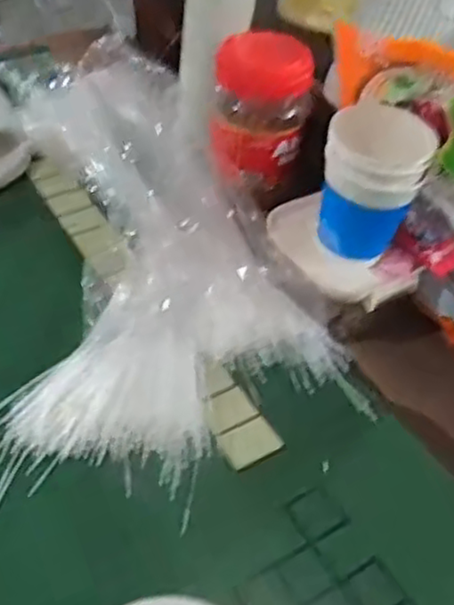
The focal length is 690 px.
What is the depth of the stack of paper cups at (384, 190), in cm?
49.6
